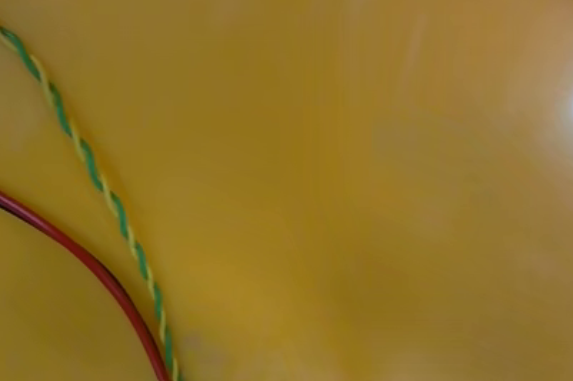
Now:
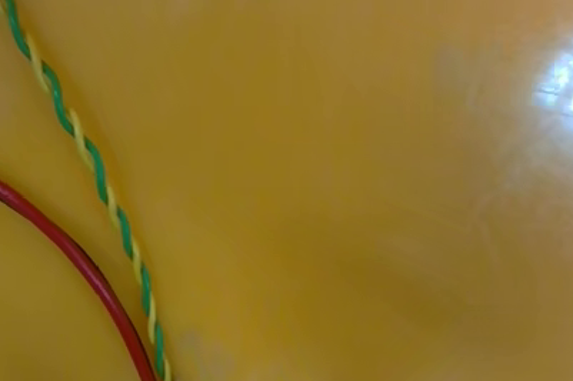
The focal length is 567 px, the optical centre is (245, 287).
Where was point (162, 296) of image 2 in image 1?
[170, 307]
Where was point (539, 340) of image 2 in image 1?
[472, 346]
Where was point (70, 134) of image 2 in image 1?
[100, 190]
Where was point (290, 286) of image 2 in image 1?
[270, 301]
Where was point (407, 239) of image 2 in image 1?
[361, 266]
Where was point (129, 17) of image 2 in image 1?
[143, 103]
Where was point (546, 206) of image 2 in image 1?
[471, 241]
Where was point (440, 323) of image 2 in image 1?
[390, 331]
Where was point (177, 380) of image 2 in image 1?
[183, 372]
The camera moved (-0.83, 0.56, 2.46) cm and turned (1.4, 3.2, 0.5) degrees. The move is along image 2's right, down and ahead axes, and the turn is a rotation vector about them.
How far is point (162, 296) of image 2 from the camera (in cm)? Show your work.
Same point in image 1: (170, 307)
Lens distortion: small
Without the rotation = (170, 307) rotated by (-1.4, -3.2, -0.5) degrees = (138, 322)
Shift in y = 322 - 296 = 26 px
Pixels from centre = 322 - 287 = 35 px
Depth = (focal length * move down - pixels from centre * move ahead) / shift = (567 * 0.56 - 35 * 2.46) / 26 = (317.52 - 86.1) / 26 = 231.42 / 26 = 8.9 cm
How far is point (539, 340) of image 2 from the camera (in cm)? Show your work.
Same point in image 1: (472, 346)
Lens distortion: small
Without the rotation = (472, 346) rotated by (-1.4, -3.2, -0.5) degrees = (437, 357)
Shift in x = 437 - 539 = -102 px
Pixels from centre = 437 - 245 = 192 px
Depth = (focal length * move right - pixels from centre * move ahead) / shift = (567 * (-0.83) - 192 * 2.46) / (-102) = (-470.61 - 472.32) / (-102) = -942.93 / (-102) = 9.2 cm
